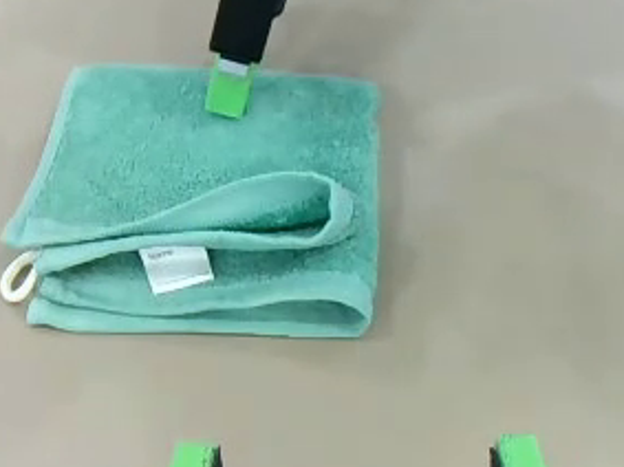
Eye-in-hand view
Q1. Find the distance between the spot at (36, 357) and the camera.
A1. The depth is 37.0 cm.

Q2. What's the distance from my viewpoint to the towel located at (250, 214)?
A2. Maybe 39.7 cm.

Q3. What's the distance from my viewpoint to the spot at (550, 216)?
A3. I'd say 44.9 cm.

